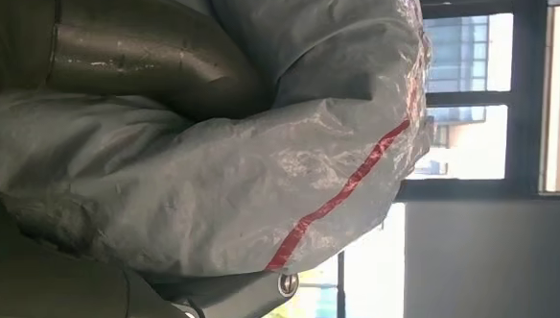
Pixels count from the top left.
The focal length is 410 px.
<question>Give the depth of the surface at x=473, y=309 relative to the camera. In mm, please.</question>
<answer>2304 mm</answer>
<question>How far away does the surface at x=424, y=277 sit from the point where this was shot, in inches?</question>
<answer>93.9 in</answer>
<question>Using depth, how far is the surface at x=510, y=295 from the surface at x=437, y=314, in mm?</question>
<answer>401 mm</answer>
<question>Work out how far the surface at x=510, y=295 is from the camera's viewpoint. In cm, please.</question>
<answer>227.7 cm</answer>
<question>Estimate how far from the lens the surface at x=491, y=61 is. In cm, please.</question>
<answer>257.6 cm</answer>
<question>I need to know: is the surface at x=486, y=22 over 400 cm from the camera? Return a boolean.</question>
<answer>false</answer>
